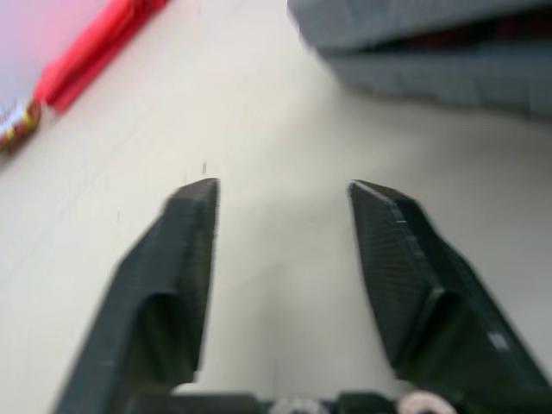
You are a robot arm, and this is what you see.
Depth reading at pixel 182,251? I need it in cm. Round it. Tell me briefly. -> Around 6 cm.
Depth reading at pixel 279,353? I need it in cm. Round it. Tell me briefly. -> Around 10 cm.
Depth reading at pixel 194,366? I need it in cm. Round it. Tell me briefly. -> Around 7 cm.
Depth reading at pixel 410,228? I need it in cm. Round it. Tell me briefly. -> Around 7 cm.
